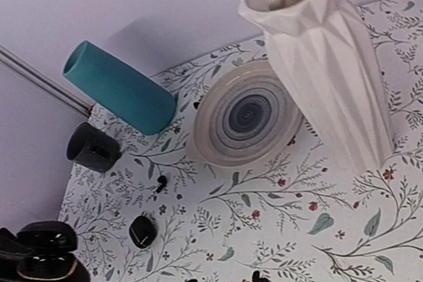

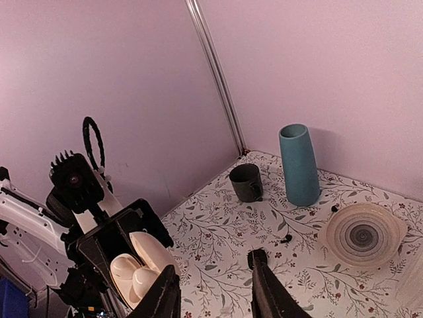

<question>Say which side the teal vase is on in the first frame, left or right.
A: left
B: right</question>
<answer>A</answer>
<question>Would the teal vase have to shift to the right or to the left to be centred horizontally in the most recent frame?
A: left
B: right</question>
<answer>A</answer>
